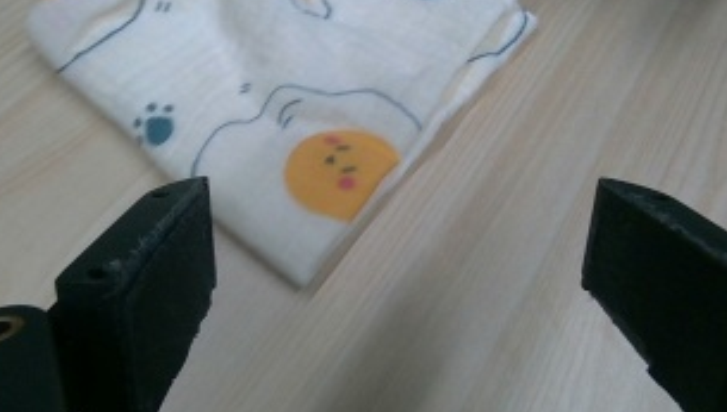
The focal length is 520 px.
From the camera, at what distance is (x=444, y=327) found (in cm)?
15.6

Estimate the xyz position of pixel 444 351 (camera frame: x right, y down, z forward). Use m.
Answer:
(0.023, 0.042, 0.153)

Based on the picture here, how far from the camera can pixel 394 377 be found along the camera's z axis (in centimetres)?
15.0

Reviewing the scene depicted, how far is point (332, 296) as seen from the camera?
0.521ft

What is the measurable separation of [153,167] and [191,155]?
0.82 inches

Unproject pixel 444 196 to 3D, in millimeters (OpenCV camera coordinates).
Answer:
(27, -3, 174)

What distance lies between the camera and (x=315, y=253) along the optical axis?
15.5cm

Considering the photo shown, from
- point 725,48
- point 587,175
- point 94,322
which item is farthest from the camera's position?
point 725,48

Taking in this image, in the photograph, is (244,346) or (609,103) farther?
(609,103)

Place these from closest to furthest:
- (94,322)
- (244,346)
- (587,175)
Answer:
(94,322), (244,346), (587,175)

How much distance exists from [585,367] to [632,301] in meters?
0.074

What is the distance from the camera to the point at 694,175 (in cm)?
18.0

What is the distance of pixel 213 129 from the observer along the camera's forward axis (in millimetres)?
168

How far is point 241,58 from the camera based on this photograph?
17.9 cm

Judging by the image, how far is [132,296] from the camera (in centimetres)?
6.6

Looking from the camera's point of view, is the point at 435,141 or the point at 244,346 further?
the point at 435,141

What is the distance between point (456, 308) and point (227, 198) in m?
0.077

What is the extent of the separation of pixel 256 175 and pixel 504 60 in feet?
0.346

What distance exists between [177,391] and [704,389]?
0.413 feet

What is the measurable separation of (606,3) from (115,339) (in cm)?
22.5

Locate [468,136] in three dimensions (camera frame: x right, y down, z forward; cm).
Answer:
(3.7, -2.5, 18.4)

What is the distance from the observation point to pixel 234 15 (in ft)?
0.604

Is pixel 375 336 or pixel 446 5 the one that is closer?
pixel 375 336
